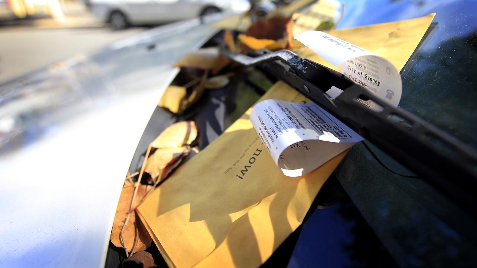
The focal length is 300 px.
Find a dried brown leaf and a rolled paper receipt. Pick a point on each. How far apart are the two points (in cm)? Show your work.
Dried brown leaf: at (130, 223), depth ≈ 31.5 cm
Rolled paper receipt: at (313, 122), depth ≈ 29.8 cm
Offset in the image plane ≈ 21.3 cm
Depth offset = 31.5 − 29.8 = 1.7 cm
Straight-line distance = √(offset in the image plane² + depth offset²) = √(21.3² + 1.7²) = 21.4 cm
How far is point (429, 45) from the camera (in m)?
0.339
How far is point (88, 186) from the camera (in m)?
0.318
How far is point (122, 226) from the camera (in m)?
0.307
